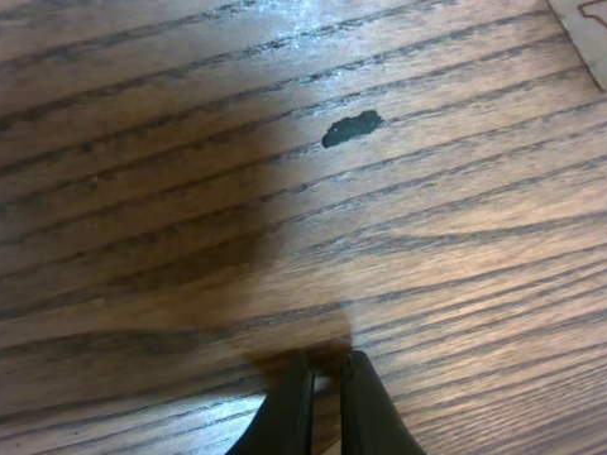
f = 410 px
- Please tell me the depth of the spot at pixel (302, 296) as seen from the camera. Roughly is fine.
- around 0.09 metres
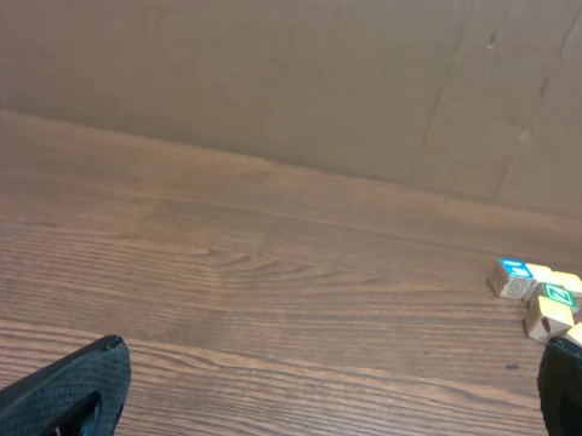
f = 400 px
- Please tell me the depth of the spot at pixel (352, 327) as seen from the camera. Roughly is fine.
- around 0.34 metres
